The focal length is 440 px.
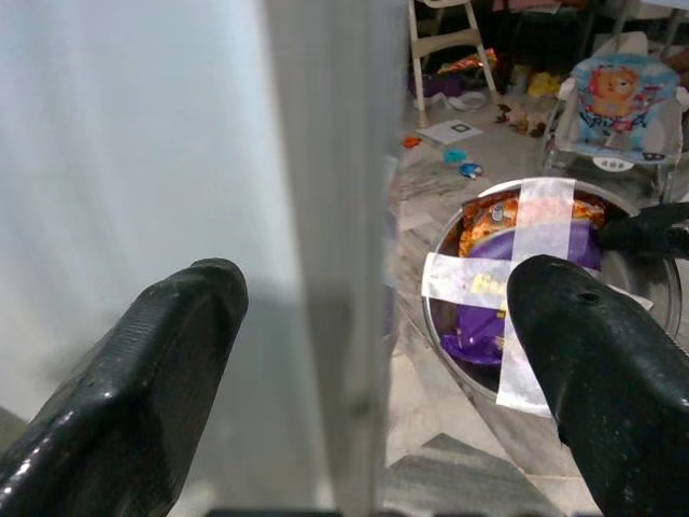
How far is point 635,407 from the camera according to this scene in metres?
0.062

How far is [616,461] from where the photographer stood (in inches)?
2.58

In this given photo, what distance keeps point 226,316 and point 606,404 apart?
6.9cm

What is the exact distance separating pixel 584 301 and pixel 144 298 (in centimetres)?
7.6

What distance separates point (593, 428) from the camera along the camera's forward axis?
70 mm

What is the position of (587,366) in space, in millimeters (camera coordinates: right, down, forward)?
(39, 18, 71)

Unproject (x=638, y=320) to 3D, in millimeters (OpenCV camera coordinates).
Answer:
(44, 10, 67)

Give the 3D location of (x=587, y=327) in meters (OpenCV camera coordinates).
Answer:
(0.039, 0.012, 0.072)

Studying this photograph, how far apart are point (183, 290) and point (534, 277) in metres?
0.072

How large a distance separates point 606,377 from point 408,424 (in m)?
0.945

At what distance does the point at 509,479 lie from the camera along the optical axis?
2.811 ft

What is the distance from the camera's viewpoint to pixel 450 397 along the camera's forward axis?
38.63 inches

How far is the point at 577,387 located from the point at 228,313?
0.067 metres

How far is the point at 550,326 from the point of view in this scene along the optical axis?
8.2cm

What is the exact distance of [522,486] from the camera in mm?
849

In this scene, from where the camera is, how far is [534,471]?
86.8cm

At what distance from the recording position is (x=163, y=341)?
6.4 centimetres

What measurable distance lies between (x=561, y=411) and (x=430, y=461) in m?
0.906
